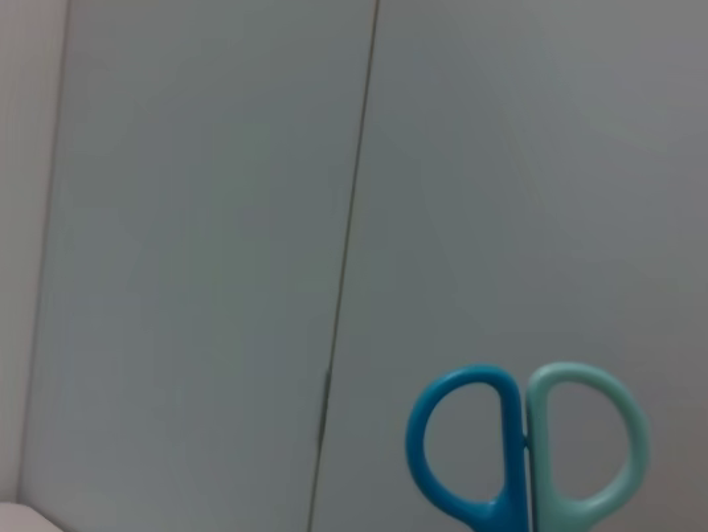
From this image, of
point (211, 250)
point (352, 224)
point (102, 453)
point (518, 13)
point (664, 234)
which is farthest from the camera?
point (102, 453)

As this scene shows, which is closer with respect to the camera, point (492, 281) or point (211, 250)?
point (492, 281)

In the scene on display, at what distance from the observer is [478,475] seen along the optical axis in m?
0.431

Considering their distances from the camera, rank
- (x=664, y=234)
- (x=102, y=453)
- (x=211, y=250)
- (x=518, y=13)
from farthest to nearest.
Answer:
(x=102, y=453)
(x=211, y=250)
(x=518, y=13)
(x=664, y=234)

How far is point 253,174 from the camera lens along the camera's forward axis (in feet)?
1.860

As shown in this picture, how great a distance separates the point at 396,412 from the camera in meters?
0.472

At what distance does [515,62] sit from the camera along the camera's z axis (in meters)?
0.430

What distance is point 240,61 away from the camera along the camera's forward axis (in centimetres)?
58.2

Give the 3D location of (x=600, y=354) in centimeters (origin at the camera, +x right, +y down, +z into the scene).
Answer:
(11.8, 4.2, 38.9)

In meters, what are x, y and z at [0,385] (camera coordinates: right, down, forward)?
(-0.338, 0.115, 0.766)

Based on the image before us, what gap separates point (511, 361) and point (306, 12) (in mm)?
274

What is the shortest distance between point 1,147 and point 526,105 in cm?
51.9

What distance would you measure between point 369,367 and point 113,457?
29.9cm

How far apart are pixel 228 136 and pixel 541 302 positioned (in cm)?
28.2

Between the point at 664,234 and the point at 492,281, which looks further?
the point at 492,281

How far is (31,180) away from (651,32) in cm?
58.3

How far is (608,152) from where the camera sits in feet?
1.289

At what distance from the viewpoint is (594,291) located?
39.4cm

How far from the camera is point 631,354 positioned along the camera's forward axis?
0.379 metres

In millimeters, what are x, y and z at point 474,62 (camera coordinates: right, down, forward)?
(67, -112, 448)

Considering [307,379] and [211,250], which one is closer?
[307,379]

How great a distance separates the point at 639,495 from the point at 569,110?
0.188 m

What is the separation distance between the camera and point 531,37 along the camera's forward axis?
0.425 metres
